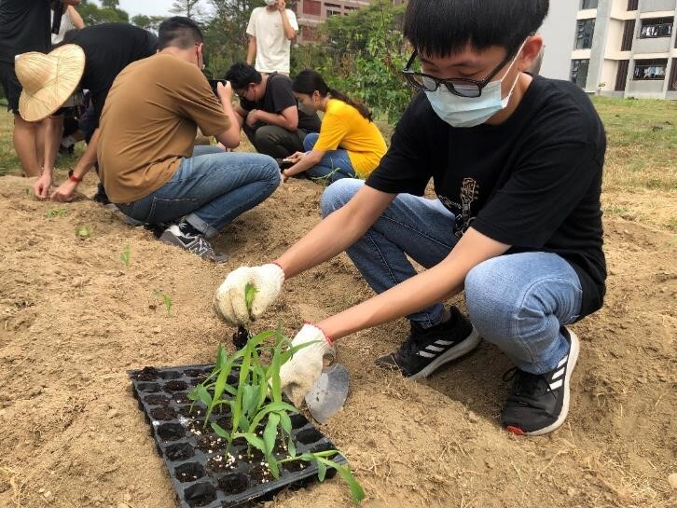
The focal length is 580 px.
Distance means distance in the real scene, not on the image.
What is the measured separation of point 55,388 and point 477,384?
4.73 ft

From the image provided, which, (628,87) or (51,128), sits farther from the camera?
(628,87)

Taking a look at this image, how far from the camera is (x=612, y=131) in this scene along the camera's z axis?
25.3 feet

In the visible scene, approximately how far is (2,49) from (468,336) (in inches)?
164

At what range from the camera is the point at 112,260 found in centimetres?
285

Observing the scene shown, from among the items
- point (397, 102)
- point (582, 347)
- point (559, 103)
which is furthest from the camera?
point (397, 102)

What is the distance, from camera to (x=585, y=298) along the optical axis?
1.78 m

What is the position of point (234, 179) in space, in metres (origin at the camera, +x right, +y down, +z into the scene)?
(-0.60, -0.43, 3.33)

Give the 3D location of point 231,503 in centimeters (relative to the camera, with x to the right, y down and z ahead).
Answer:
(-23, 54, 123)

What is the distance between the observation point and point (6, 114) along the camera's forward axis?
8.98m

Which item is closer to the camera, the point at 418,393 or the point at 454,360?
the point at 418,393

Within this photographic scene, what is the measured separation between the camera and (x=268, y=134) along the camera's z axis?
495cm

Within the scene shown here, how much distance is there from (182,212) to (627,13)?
2934 cm

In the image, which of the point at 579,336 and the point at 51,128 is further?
the point at 51,128

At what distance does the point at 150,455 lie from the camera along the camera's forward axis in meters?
1.40

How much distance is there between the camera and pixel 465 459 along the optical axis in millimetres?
1547

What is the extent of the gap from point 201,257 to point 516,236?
2.01 metres

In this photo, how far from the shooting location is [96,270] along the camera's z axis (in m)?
2.68

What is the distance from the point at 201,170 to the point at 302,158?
1323 mm

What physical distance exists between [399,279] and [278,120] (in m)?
3.10

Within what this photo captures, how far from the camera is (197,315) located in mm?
2312

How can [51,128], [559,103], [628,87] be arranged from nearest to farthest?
[559,103]
[51,128]
[628,87]

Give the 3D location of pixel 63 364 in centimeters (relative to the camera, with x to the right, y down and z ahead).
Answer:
(-87, 35, 182)
